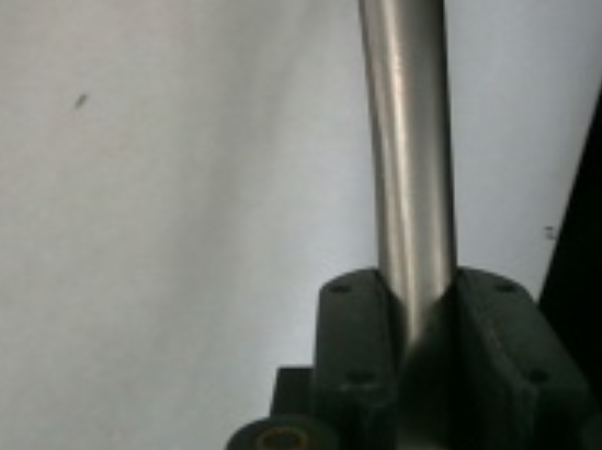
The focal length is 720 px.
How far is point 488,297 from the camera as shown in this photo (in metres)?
0.09

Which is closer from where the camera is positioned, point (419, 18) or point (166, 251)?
point (419, 18)

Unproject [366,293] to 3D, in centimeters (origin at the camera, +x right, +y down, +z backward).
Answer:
(0.9, 0.9, -9.3)

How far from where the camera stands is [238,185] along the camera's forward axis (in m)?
0.15

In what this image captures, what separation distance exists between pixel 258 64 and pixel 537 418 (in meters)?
0.11

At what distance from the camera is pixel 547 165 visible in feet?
0.53

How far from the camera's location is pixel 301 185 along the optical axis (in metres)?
0.15

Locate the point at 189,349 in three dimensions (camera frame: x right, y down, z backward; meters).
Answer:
(-0.023, 0.026, -0.147)

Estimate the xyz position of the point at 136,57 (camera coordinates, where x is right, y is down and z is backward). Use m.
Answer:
(-0.034, -0.035, -0.155)

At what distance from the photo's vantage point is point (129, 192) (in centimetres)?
15.0

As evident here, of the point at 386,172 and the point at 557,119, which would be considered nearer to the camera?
the point at 386,172

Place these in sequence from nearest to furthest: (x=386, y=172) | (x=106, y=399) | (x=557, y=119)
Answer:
1. (x=386, y=172)
2. (x=106, y=399)
3. (x=557, y=119)

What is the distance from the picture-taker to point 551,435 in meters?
0.07

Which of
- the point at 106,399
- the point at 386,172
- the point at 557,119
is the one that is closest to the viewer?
the point at 386,172

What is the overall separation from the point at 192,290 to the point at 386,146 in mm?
69

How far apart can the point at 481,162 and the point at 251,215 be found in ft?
0.17

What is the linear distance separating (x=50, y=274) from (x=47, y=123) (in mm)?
31

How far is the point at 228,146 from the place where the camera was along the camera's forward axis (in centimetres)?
15.4

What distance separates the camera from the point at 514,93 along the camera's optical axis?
16.4 centimetres

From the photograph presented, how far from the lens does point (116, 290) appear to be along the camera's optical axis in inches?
5.79

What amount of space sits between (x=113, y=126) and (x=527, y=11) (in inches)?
3.85

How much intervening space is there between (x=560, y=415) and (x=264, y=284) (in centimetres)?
8.9
